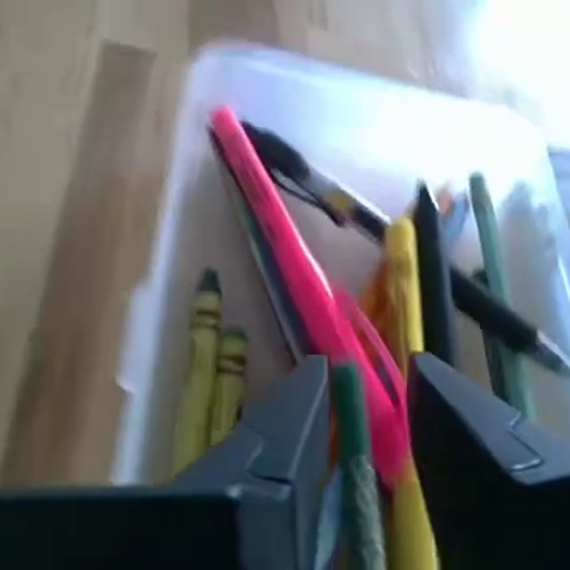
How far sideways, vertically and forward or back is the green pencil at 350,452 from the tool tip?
0.1 cm left, then 2.5 cm down, then 0.7 cm forward
